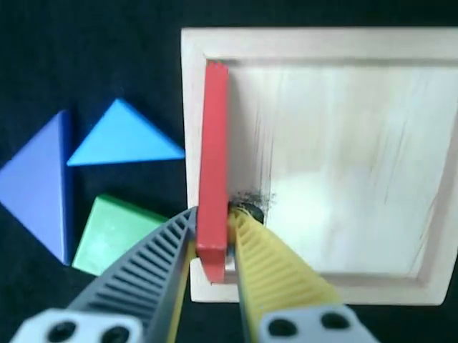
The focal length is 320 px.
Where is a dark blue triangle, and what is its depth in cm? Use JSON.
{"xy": [39, 182], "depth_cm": 12.6}
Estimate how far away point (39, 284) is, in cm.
15.0
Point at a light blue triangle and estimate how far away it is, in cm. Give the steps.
Pixel: (123, 136)
Edge pixels: (121, 100), (125, 162)
Apparent size = √((125 − 121)² + (162 − 100)²) = 62 px
Real size ≈ 2.4 cm
Distance = focal length × real size ÷ apparent size = 320 × 2.4 ÷ 62 = 12.4 cm
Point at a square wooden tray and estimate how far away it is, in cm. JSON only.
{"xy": [322, 43], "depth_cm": 11.5}
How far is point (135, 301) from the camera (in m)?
0.081
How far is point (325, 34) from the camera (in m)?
0.114
